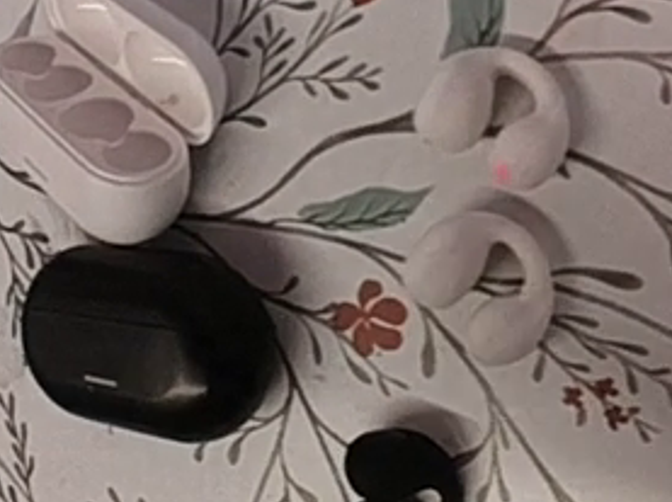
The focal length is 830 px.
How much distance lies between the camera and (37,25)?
213mm

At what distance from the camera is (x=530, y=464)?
0.147 m

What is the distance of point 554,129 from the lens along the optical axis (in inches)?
5.37

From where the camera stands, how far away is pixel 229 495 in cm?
18.3

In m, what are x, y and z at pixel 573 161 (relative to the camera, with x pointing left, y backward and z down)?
(-0.042, -0.141, -0.016)

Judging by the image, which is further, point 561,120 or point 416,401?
point 416,401

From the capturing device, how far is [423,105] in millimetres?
143

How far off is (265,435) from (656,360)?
0.084m

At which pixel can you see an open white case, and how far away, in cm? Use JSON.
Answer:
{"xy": [107, 98], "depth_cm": 17.9}

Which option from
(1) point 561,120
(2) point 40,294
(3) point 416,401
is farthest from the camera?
(2) point 40,294

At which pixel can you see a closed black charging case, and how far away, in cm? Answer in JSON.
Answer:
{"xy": [146, 343], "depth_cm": 16.3}

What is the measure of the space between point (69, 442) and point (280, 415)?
0.070 meters

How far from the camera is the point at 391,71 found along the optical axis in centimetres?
15.9

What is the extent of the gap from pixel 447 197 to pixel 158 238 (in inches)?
2.77

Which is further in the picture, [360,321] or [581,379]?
[360,321]

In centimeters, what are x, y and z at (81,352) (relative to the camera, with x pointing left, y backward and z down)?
(5.5, -17.2, 2.2)

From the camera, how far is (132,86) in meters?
0.182

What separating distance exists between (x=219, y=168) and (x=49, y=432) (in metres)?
0.091

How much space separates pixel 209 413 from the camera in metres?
0.160
